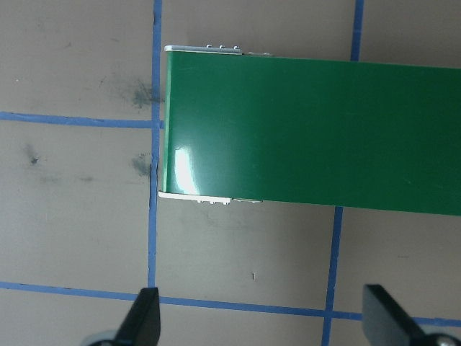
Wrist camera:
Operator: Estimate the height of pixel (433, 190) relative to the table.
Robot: It's 6.9 centimetres up.
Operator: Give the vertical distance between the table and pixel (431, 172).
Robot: Its height is 6.9 centimetres.
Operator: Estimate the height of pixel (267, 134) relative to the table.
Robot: It's 7.0 centimetres up.
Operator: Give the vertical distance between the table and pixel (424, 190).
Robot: It's 7.0 centimetres up.
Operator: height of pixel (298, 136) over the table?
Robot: It's 7.0 centimetres up.
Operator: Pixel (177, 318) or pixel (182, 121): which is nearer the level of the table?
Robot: It's pixel (177, 318).
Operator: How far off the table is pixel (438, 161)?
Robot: It's 6.8 centimetres up.
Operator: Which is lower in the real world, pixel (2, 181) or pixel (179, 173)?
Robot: Pixel (2, 181) is lower.
